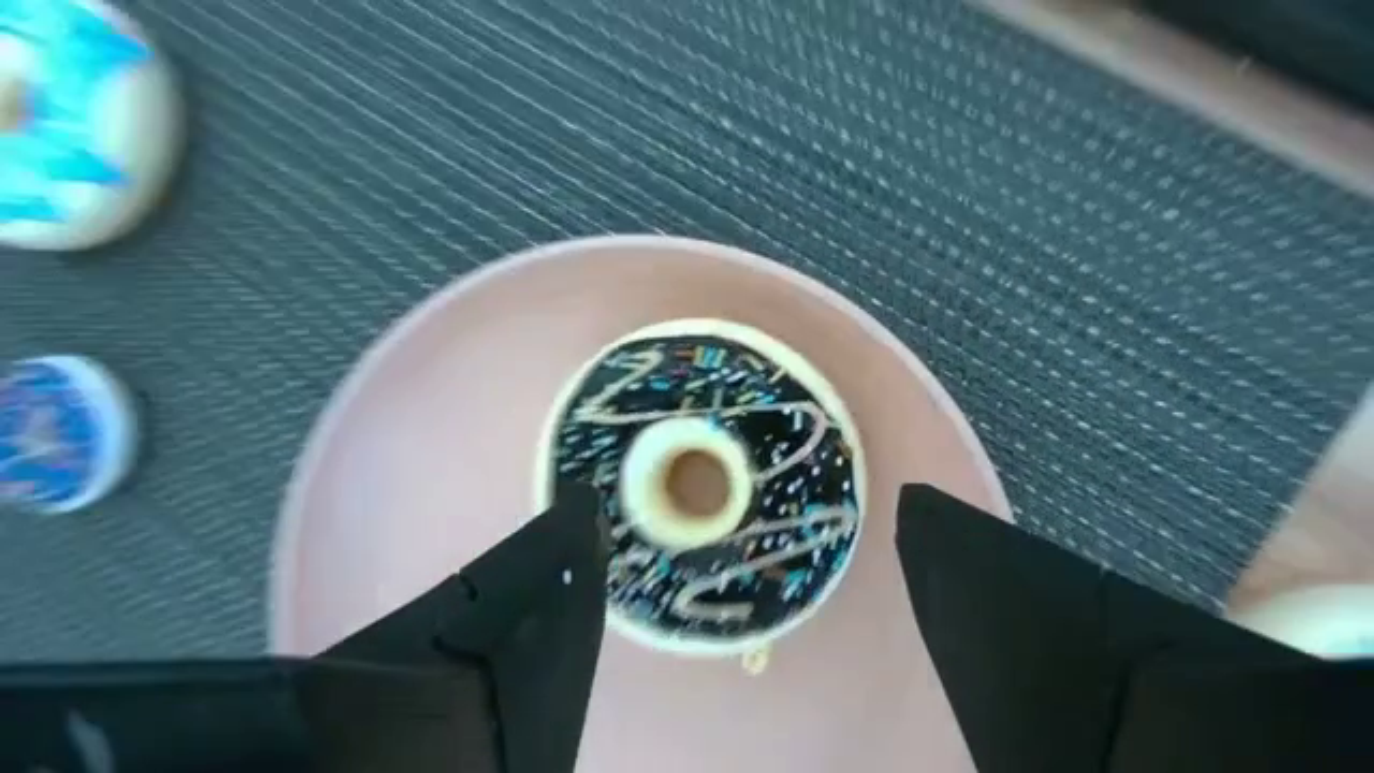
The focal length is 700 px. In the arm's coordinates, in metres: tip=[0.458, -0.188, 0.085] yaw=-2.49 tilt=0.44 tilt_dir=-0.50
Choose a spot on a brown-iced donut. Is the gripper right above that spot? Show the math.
Brown-iced donut: at (696, 484)
Spot straight below the gripper: (778, 481)
Error right in the picture ≈ -0.018 m
Error up in the picture ≈ -0.001 m
Picture right, in the arm's axes = (cos(yaw), sin(yaw)) = (cos(-2.49), sin(-2.49)) = (-0.795, -0.606)
Picture up, in the arm's axes = (-sin(yaw), cos(yaw)) = (0.606, -0.795)
Move = error right * picture right + error up * picture up = -0.018 * (-0.795, -0.606) + (-0.001) * (0.606, -0.795) = (0.014, 0.012) m
New position = tip + move = (0.458, -0.188) + (0.014, 0.012) = (0.472, -0.176) m
Distance to move = sqrt(0.014^2 + 0.012^2) = 0.018 m
Lined up (within 0.02 m)? 0.018 < 0.02, so yes
